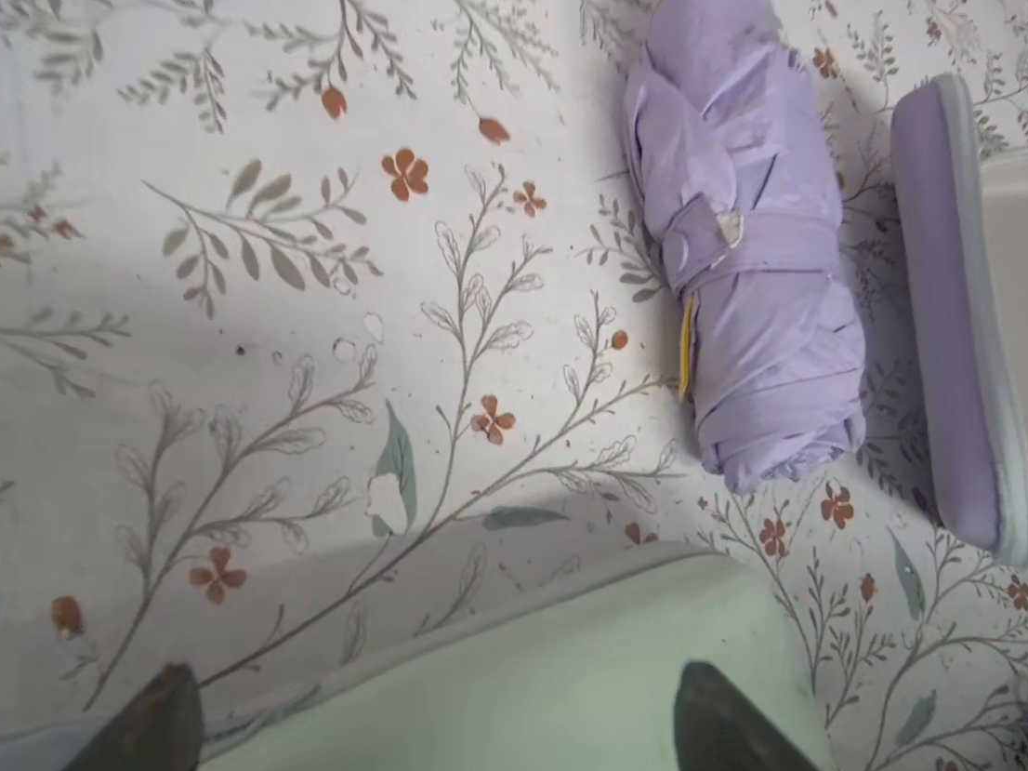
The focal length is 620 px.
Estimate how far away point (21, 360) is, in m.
0.147
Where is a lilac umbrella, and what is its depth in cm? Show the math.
Position in the image: (723, 137)
Edges: (661, 245), (840, 200)
Size in the image = sqrt((840 - 661)^2 + (245 - 200)^2) = 185 px
True size ≈ 5.6 cm
Distance = focal length * true size / size in the image = 620 * 5.6 / 185 = 18.8 cm
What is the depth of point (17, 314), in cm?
14.9
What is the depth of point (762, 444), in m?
0.179
